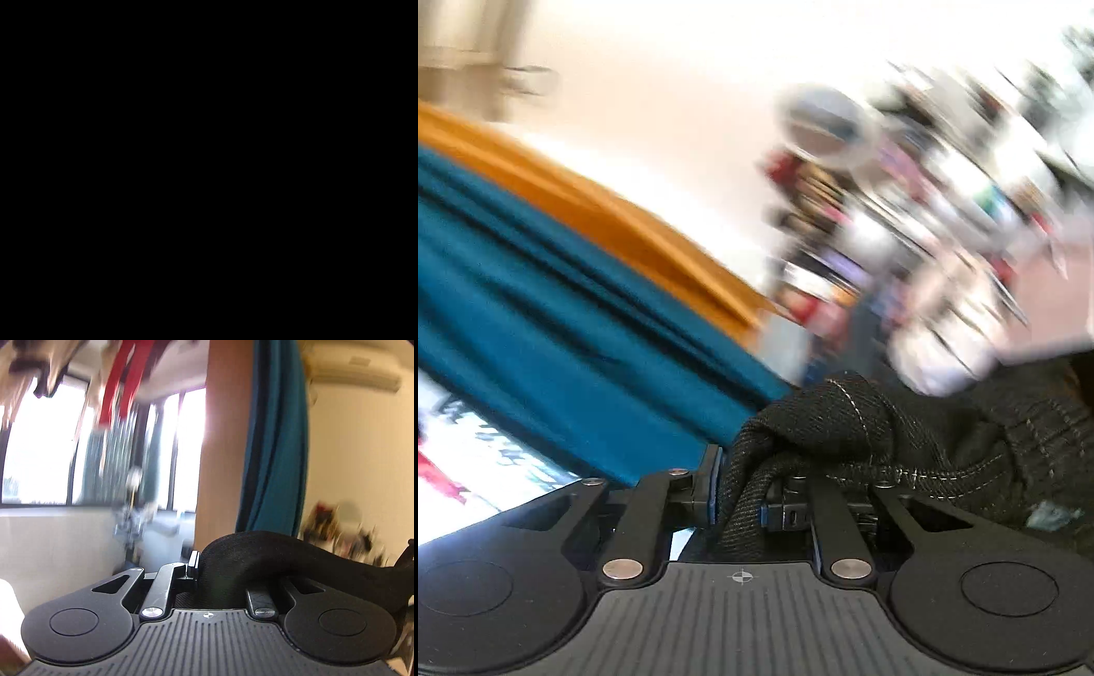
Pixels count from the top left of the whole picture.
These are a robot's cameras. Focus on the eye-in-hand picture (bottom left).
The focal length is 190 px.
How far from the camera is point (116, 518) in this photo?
172.2 centimetres

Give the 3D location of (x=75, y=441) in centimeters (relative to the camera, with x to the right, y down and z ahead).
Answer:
(-125.1, -66.3, 139.5)

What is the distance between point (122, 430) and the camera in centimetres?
181.4

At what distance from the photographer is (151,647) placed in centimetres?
4.4

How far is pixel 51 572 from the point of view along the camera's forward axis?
1162 mm

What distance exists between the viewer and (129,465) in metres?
1.952

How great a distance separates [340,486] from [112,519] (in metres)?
1.912

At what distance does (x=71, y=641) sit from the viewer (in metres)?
0.037

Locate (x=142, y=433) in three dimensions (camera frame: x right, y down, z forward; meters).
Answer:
(-0.747, -0.880, 1.926)

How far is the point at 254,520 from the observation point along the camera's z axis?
2.187 ft

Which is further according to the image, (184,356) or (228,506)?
(184,356)

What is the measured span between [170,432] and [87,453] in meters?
0.877

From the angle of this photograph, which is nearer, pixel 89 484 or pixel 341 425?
pixel 341 425

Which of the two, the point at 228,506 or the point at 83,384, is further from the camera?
the point at 83,384

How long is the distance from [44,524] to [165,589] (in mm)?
1676

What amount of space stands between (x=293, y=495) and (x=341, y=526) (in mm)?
631

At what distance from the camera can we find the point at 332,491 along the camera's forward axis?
3.546 ft
